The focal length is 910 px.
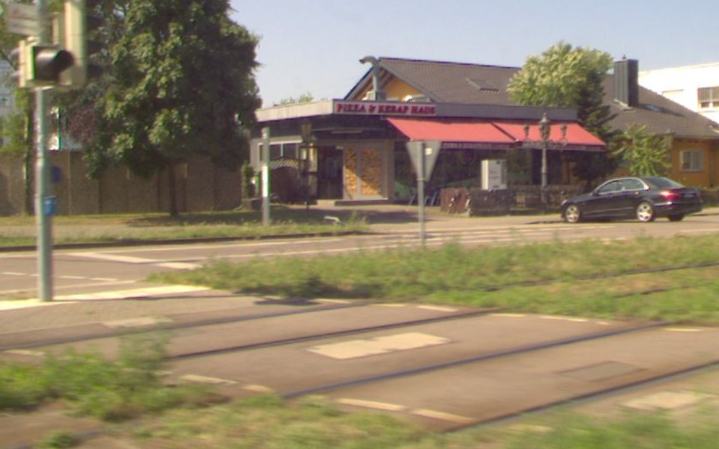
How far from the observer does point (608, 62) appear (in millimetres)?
40872

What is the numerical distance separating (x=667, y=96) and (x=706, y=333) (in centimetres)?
5979

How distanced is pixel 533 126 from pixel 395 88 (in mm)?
13943

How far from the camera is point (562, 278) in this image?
12963 millimetres

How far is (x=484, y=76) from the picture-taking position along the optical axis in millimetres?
50196

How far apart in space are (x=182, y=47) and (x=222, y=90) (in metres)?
3.05

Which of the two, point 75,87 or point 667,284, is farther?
point 667,284

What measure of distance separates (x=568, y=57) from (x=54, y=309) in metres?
34.0

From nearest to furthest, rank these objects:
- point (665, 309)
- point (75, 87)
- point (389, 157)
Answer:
1. point (665, 309)
2. point (75, 87)
3. point (389, 157)

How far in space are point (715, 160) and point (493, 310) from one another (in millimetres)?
44594

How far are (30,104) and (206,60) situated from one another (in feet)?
21.3

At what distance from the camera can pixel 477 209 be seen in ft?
105

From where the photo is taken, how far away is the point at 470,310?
10.1 meters

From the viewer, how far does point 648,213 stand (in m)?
27.5

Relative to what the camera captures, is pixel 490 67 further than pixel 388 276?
Yes

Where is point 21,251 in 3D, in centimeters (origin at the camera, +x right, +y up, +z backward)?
(-672, -49, -1882)

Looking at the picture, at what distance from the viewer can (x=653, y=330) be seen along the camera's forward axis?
28.4 feet

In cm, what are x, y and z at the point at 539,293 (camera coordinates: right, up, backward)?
(225, -83, -1124)

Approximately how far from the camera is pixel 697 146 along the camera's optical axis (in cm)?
4965

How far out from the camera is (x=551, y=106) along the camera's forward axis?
3976 cm

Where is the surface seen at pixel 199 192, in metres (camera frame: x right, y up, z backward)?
(-5.86, 1.18, -34.24)

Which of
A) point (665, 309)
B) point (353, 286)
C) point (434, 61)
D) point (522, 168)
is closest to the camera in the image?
point (665, 309)

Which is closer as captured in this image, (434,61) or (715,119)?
(434,61)
